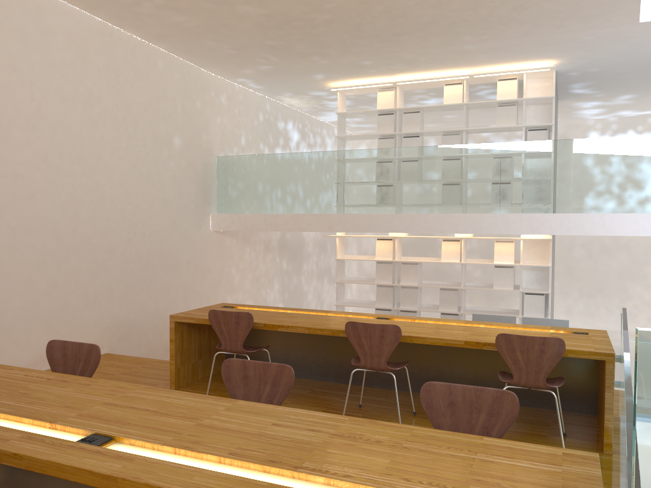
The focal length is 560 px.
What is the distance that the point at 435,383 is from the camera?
232 centimetres

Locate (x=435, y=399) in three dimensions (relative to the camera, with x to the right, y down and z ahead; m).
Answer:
(0.45, 0.64, 2.31)

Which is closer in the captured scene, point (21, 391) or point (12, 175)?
point (21, 391)

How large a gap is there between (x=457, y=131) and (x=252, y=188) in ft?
9.11

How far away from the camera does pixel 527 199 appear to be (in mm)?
5997

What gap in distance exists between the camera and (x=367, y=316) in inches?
178

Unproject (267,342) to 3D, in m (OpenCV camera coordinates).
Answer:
(-0.52, 0.87, 5.00)

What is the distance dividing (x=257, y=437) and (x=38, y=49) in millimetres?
4487

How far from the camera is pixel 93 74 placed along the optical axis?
5565mm

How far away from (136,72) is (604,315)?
9.02 metres

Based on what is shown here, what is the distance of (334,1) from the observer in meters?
5.24

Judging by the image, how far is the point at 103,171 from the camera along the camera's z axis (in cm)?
570

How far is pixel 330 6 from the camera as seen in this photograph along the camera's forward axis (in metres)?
5.35

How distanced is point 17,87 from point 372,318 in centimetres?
358

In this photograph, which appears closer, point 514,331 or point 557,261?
point 514,331

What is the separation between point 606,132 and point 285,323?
28.4 feet

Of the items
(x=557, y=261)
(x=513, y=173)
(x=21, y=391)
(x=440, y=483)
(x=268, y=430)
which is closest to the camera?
(x=440, y=483)

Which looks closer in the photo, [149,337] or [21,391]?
[21,391]

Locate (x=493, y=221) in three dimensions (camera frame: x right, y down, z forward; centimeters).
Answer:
(179, -24, 604)

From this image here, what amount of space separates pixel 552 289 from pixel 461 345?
16.1 feet

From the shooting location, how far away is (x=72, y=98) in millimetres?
5336

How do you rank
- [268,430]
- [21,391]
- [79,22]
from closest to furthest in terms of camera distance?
[268,430], [21,391], [79,22]

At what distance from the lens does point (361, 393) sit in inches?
161
